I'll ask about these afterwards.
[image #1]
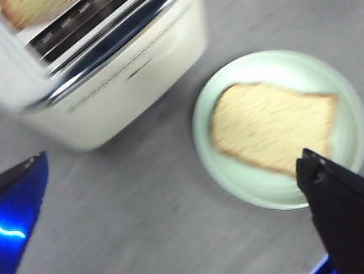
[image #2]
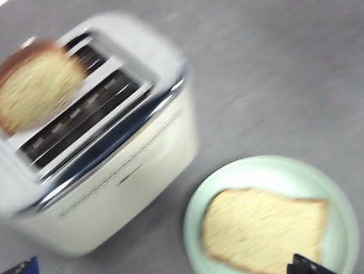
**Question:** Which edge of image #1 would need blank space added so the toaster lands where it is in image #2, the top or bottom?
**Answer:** top

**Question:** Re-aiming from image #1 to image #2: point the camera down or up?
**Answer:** up

